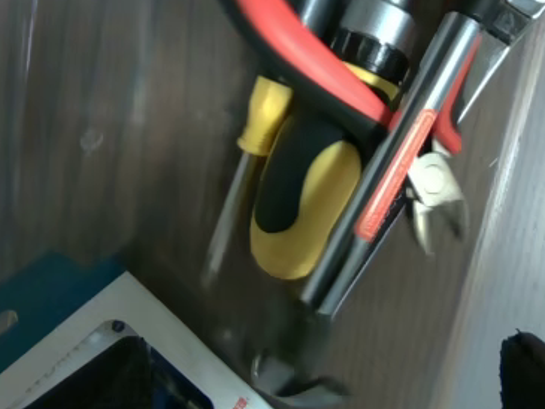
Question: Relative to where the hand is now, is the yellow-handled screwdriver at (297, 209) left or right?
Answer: left

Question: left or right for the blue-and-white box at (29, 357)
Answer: left

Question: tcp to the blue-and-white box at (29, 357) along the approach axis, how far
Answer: 1 inch

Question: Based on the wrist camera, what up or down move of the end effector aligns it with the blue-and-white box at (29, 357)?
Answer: down: 1 inch

